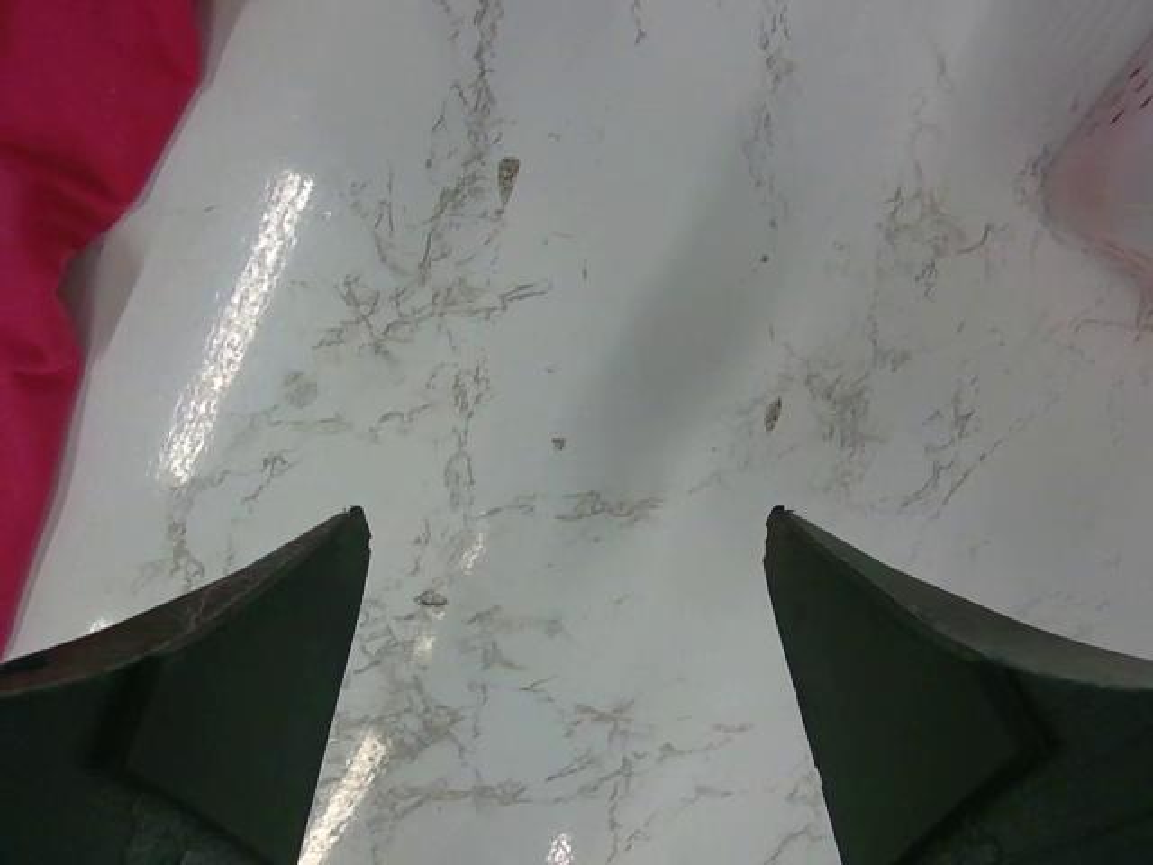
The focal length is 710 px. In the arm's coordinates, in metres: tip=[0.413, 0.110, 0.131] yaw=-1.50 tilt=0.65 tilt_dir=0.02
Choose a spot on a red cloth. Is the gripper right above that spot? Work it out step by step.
Red cloth: pixel (98, 72)
Spot straight below the gripper: (552, 422)
Offset right in the picture ~ -0.139 m
Offset up in the picture ~ 0.115 m
Picture right, in the arm's axes = (cos(yaw), sin(yaw)) = (cos(-1.50), sin(-1.50)) = (0.071, -0.997)
Picture up, in the arm's axes = (-sin(yaw), cos(yaw)) = (0.997, 0.071)
Move = offset right * picture right + offset up * picture up = -0.139 * (0.071, -0.997) + 0.115 * (0.997, 0.071) = (0.105, 0.147) m
Goal = tip + move = (0.413, 0.110) + (0.105, 0.147) = (0.518, 0.257) m
Length of the move = sqrt(0.105**2 + 0.147**2) = 0.181 m
Lined up (within 0.02 m)? 0.181 >= 0.02, so no
